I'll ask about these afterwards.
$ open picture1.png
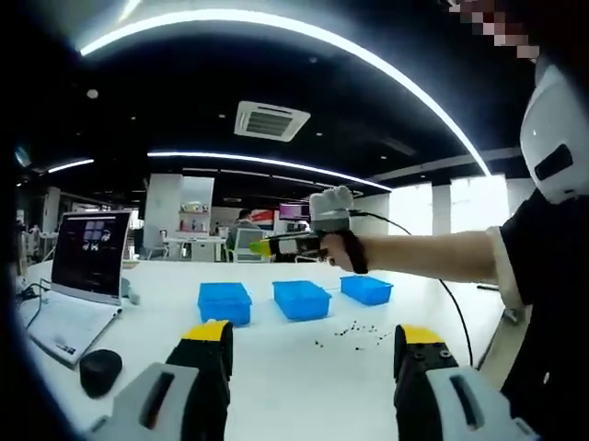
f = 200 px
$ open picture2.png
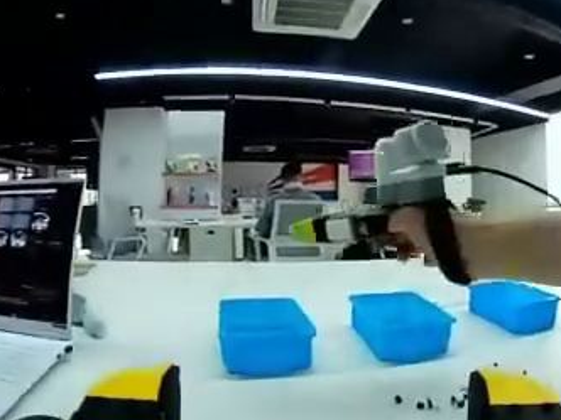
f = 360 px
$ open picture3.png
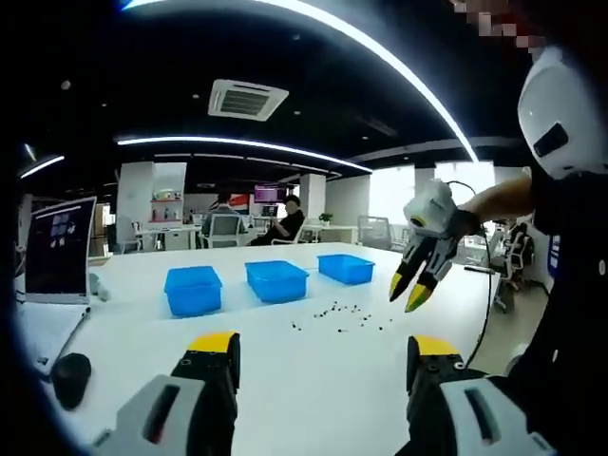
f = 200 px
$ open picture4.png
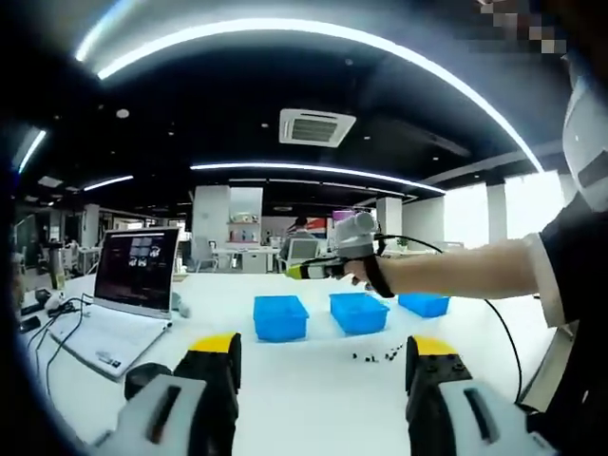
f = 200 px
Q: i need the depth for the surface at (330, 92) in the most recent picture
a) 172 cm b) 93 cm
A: a
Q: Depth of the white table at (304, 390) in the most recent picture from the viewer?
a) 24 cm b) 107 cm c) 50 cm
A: a
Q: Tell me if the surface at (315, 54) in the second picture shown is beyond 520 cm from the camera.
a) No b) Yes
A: a
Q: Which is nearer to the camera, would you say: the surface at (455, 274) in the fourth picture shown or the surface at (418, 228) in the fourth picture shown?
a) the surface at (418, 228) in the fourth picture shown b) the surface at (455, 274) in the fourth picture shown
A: b
